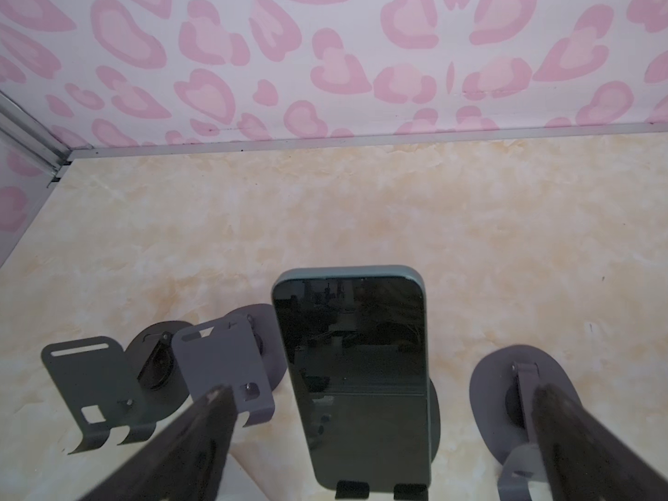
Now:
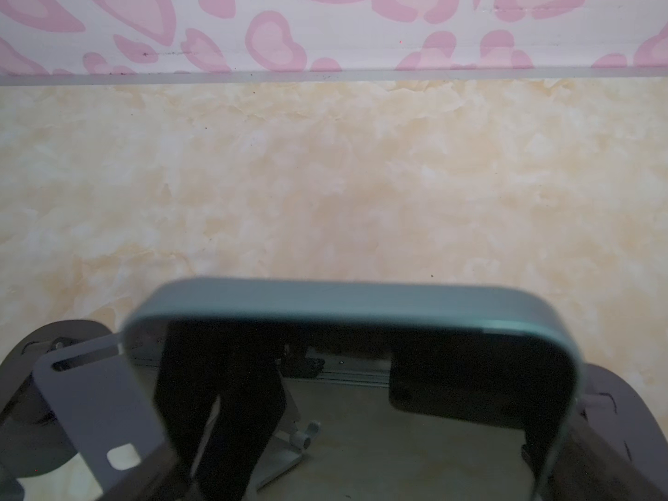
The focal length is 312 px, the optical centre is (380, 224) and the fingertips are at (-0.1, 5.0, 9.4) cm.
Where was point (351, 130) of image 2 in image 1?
[360, 183]
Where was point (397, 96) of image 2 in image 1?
[394, 156]
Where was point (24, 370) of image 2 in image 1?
[148, 350]
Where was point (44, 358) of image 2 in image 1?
[177, 334]
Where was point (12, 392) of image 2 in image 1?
[142, 365]
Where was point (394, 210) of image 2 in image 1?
[391, 240]
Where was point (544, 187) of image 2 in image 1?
[500, 221]
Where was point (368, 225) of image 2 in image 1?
[372, 252]
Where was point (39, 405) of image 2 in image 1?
[153, 376]
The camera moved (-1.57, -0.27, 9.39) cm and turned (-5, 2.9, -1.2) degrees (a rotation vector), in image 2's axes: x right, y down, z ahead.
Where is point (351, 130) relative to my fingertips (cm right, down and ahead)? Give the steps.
Same point in image 1: (360, 183)
Lens distortion: small, but non-square pixels can throw off triangulation
Depth ≈ 27.2 cm
Right of the camera ≈ -2.6 cm
Down from the camera ≈ -7.7 cm
Offset = (right, down, depth) - fingertips = (-2.6, -7.7, 27.2) - (-0.1, 5.0, 9.4) = (-2.5, -12.7, 17.8) cm
Between the fingers? no
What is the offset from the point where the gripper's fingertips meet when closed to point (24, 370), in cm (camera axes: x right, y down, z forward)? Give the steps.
Same point in image 1: (148, 350)
Lens distortion: small
Corrected for the turn = (148, 350) rotated by (5, -2.9, 1.2) degrees = (128, 319)
Parallax in x = 128 - 24 = 104 px
Pixels from centre = 128 - 380 = -252 px
Depth = (focal length × move right - pixels from centre × move ahead) / parallax = (312 × (-1.57) - (-252) × 9.39) / 104 = (-489.84 - (-2366.28)) / 104 = 1876.44 / 104 = 18.0 cm
Right of the camera ≈ -20.7 cm
Down from the camera ≈ 7.9 cm
Offset = (right, down, depth) - fingertips = (-20.7, 7.9, 18.0) - (-0.1, 5.0, 9.4) = (-20.6, 2.9, 8.6) cm
Between the fingers? no
